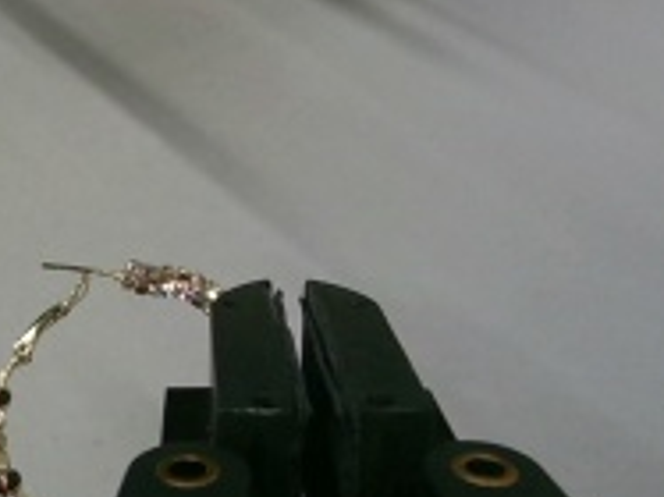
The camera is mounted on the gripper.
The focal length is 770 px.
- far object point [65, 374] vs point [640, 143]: point [640, 143]
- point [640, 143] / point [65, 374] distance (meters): 0.146
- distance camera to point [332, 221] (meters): 0.186
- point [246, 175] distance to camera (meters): 0.195
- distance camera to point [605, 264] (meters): 0.179
